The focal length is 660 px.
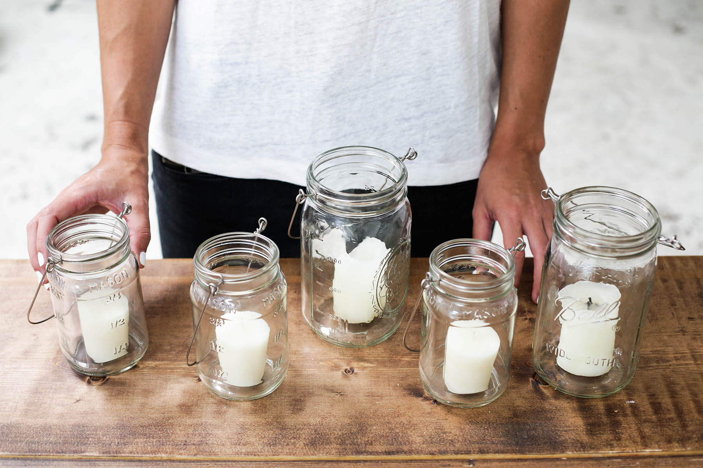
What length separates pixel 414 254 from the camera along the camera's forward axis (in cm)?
118

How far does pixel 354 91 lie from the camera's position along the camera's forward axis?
1003 mm

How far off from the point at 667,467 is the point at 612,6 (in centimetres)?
363

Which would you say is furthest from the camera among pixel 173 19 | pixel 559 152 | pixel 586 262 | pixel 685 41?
pixel 685 41

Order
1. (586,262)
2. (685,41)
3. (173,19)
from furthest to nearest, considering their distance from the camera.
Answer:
(685,41), (173,19), (586,262)

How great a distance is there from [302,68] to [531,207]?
0.39 m

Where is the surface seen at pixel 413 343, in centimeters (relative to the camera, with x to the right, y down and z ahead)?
(8, 14, 86)

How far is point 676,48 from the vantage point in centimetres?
343

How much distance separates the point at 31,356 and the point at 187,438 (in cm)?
26

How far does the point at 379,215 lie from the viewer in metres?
0.80

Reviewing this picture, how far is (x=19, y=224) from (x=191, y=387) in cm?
200

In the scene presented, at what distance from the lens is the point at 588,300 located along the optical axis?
749 mm

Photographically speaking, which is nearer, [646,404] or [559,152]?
[646,404]

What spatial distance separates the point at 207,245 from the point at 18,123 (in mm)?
2569

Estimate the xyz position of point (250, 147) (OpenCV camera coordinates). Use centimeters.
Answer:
(-16, -14, 106)

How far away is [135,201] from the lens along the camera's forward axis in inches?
35.0

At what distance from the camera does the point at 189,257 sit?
47.2 inches

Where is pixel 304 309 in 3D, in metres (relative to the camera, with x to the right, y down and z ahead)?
(-0.06, 0.10, 0.89)

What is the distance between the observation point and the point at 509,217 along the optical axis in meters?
0.93

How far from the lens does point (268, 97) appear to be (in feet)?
3.35

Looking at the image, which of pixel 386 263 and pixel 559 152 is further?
pixel 559 152

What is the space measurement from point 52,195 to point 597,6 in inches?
120

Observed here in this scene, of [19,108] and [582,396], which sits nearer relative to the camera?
[582,396]
